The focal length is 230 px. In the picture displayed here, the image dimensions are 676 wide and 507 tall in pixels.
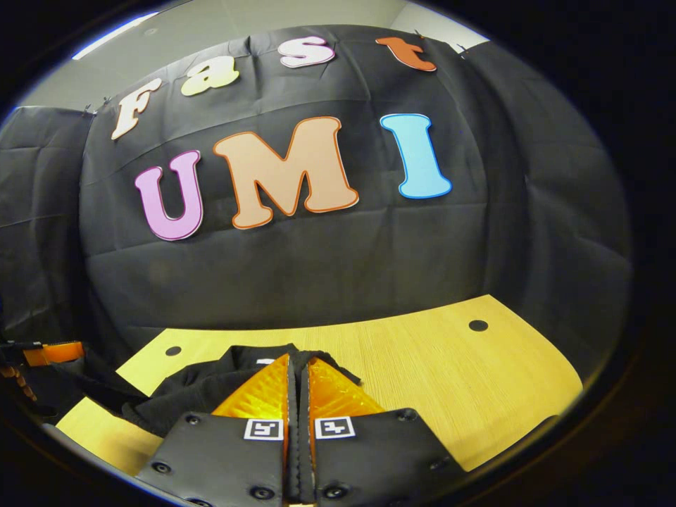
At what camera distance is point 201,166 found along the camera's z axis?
55.5cm

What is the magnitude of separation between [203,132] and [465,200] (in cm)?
79.9

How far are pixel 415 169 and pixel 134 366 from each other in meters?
1.00

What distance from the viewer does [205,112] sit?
51.5cm

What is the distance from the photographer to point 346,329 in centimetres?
60.3

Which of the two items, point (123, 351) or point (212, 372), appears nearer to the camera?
point (212, 372)

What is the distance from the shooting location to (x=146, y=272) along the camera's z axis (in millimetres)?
612

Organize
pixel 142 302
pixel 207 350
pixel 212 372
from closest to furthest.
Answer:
pixel 212 372 → pixel 207 350 → pixel 142 302

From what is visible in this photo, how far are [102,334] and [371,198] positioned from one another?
3.968ft

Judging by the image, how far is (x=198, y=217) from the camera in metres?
0.59

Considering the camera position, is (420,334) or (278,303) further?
(278,303)

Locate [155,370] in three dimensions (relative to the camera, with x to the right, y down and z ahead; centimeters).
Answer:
(-45.7, 33.7, 38.3)

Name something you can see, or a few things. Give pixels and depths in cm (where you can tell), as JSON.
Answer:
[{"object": "table", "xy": [444, 380], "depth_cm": 34.4}, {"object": "garment", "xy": [198, 387]}]

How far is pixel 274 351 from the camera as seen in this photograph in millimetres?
494

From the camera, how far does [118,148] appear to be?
499mm

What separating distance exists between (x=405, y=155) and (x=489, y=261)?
44.3cm

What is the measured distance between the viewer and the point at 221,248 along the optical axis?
0.62 meters

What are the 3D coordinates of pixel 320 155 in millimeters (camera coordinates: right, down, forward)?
(-35, -293, 565)
